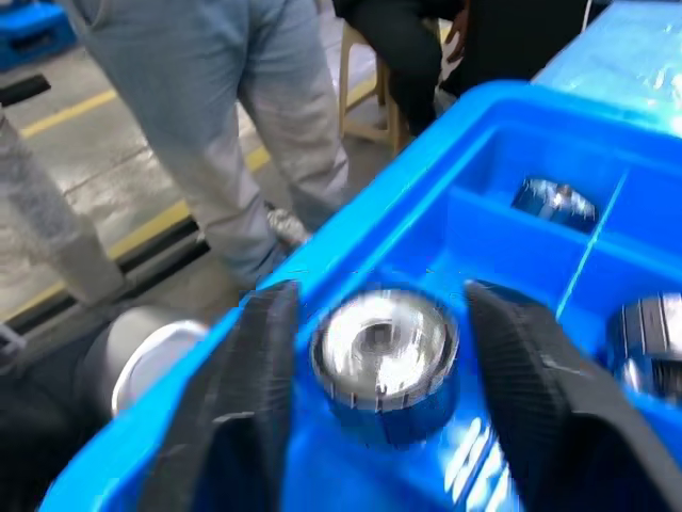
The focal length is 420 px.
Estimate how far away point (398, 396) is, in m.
0.090
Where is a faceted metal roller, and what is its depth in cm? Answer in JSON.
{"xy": [385, 349], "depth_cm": 9.8}
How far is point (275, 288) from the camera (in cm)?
9.9
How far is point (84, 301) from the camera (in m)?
1.018
